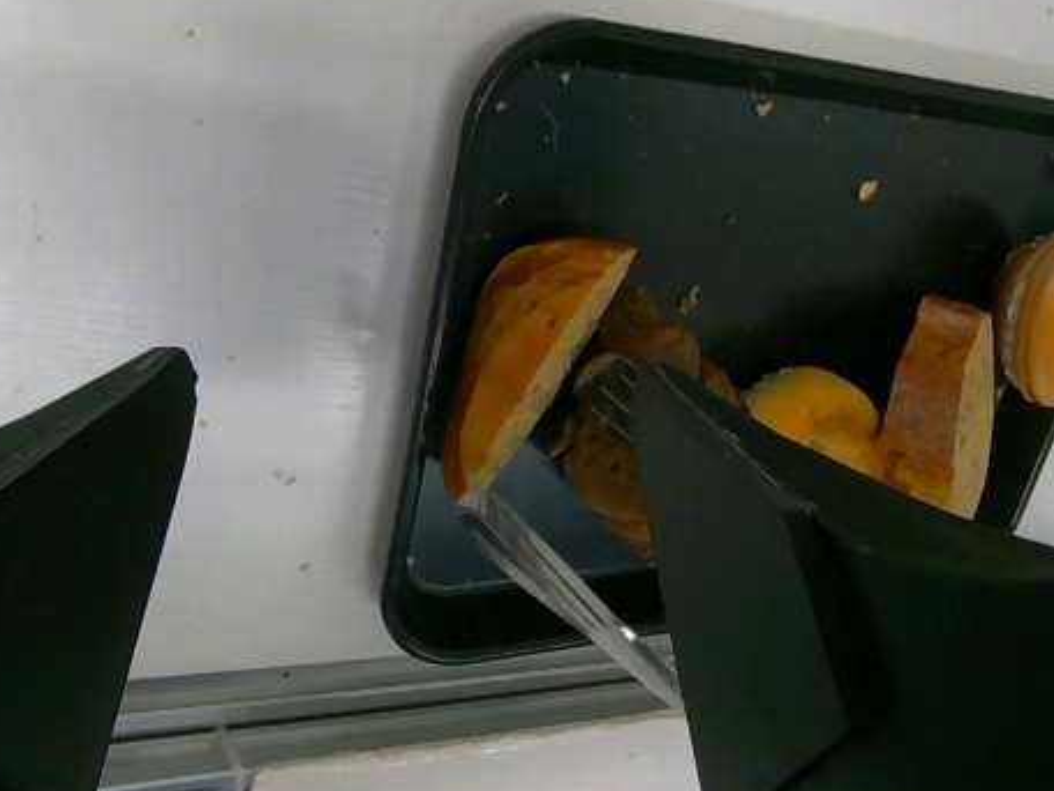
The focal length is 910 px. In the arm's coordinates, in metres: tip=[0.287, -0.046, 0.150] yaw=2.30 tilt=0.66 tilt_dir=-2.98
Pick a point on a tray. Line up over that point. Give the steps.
Tray: at (724, 158)
Where the gripper would land: (245, 181)
Gap right in the picture ≈ 0.176 m
Gap up in the picture ≈ -0.006 m (measured parallel to the ground, though from here the point appears above the landing spot)
Picture right, in the arm's axes = (cos(yaw), sin(yaw)) = (cos(2.30), sin(2.30)) = (-0.666, 0.746)
Picture up, in the arm's axes = (-sin(yaw), cos(yaw)) = (-0.746, -0.666)
Move = gap right × picture right + gap up × picture up = 0.176 × (-0.666, 0.746) + (-0.006) × (-0.746, -0.666) = (-0.113, 0.135) m
New position = tip + move = (0.287, -0.046) + (-0.113, 0.135) = (0.174, 0.089) m
Length of the move = √((-0.113)² + 0.135²) = 0.176 m
Lined up already (within 0.02 m)? 0.176 ≥ 0.02, so no
